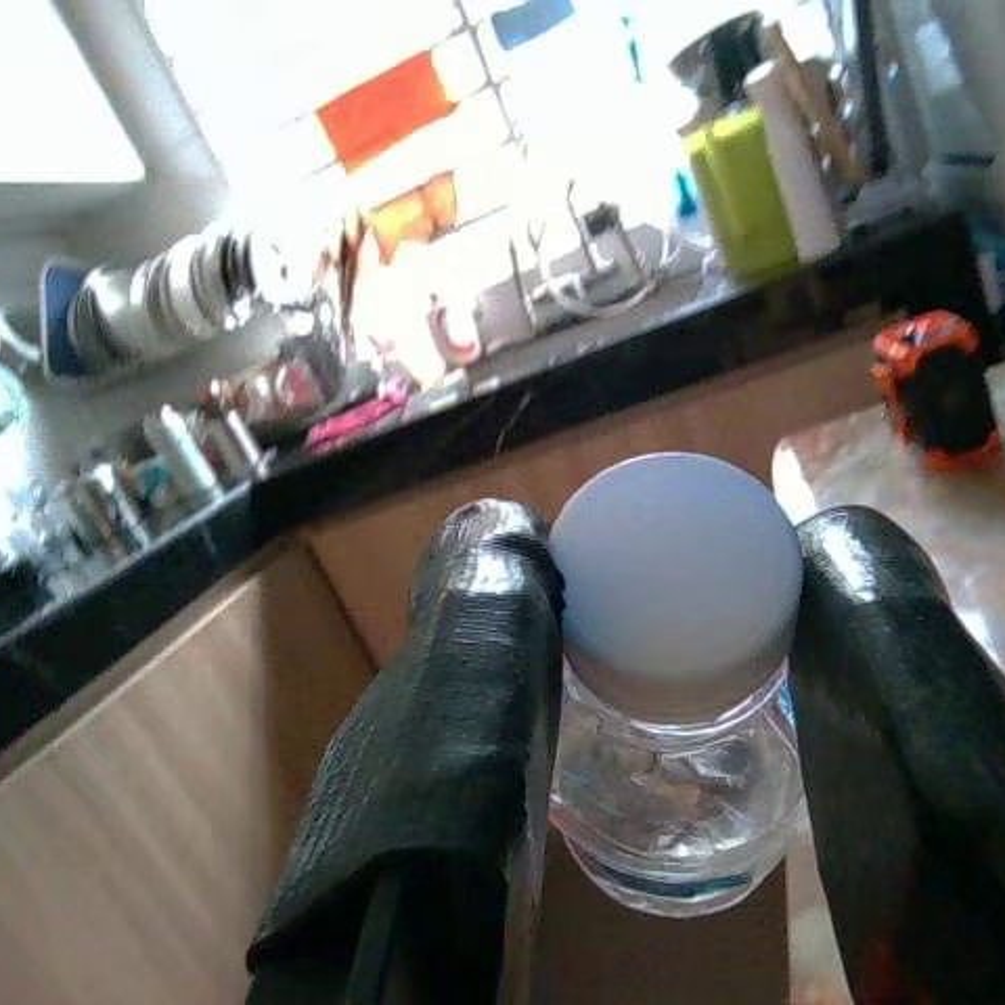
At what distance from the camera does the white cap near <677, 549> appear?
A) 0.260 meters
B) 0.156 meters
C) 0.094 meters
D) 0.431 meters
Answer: C
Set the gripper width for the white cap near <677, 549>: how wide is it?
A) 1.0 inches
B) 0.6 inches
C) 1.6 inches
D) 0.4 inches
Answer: A
